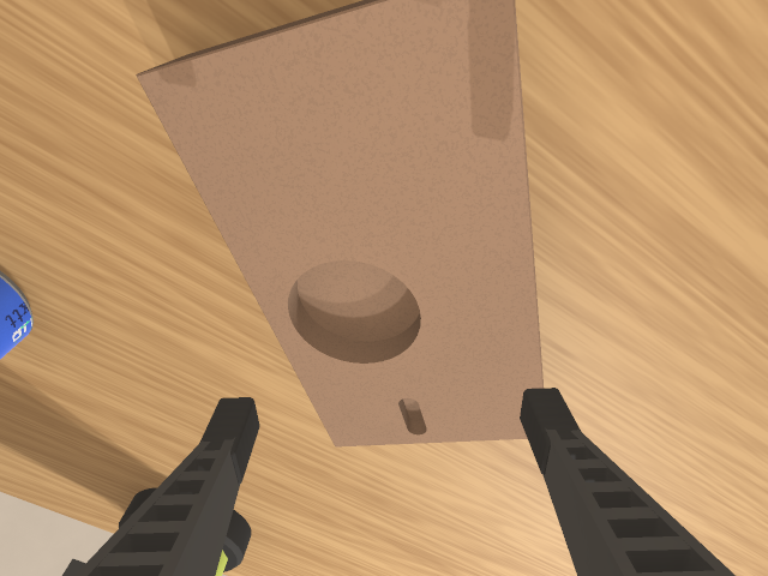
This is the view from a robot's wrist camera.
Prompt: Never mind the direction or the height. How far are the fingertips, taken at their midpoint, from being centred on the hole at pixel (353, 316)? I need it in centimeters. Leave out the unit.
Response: 2.3

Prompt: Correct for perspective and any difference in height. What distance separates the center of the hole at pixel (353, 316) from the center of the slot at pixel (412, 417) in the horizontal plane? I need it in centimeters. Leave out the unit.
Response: 5.6

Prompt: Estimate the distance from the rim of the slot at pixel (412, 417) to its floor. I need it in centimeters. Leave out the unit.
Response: 0.7

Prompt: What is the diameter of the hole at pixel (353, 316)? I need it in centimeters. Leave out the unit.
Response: 4.5

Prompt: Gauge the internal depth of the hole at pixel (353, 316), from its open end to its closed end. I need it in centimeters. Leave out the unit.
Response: 1.2

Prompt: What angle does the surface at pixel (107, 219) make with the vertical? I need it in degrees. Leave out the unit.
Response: 90

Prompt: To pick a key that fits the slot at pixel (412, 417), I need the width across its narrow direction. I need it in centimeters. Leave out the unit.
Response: 0.8

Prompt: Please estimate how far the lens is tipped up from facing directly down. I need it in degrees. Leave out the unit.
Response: 38

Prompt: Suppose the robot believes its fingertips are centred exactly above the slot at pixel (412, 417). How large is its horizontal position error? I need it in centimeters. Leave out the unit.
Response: 6.6

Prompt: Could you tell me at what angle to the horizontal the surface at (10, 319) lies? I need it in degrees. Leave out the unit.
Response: 90

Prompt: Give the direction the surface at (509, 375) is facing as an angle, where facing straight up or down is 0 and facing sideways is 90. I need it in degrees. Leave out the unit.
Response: 0

